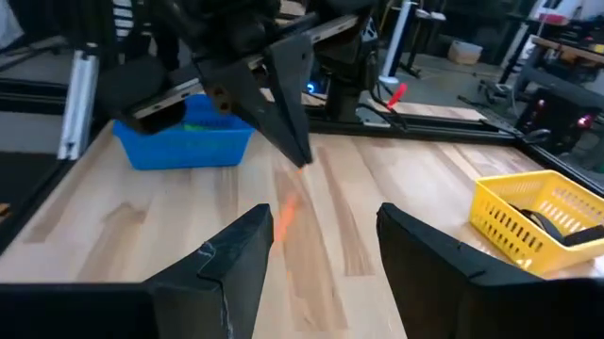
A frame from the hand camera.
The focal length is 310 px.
### If this photo were flipped top to bottom, which half would the part of the teal-blue basket @ <176, 149> appear in, left or right?
Left.

### Which side border of the image, left or right, has less space between it and the teal-blue basket @ <176, 149>?
Left.

### Suppose a robot drags the yellow basket @ <542, 192> a little to the left. Relative to the image, is that toward the centre or away from the centre?
Toward the centre.

